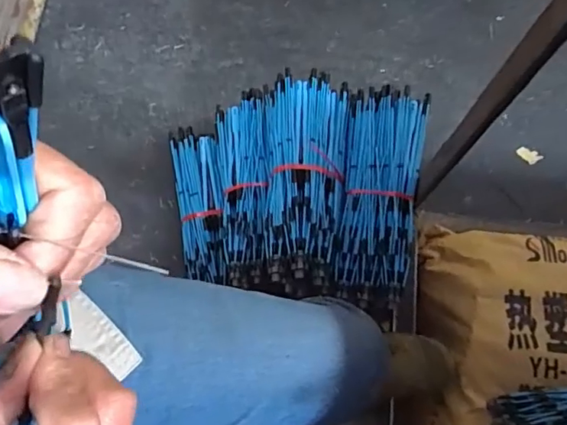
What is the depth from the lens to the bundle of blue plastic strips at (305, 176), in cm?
78.8
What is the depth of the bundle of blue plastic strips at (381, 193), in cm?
75.4
